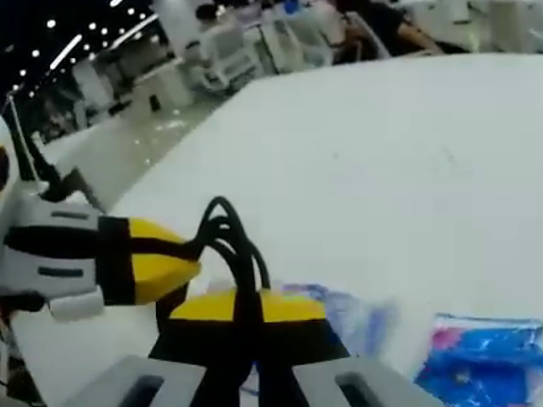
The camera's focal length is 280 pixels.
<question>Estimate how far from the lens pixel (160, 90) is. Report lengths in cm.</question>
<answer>407.9 centimeters</answer>
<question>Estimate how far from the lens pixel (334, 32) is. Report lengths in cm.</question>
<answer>177.7 centimeters</answer>
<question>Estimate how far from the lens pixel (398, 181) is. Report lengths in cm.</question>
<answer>38.4 centimeters</answer>
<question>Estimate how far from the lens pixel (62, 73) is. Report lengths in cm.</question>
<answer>388.3 centimeters</answer>
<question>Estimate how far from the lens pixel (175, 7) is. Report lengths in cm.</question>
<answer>403.9 centimeters</answer>
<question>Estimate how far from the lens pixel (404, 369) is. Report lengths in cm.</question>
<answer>20.0 centimeters</answer>
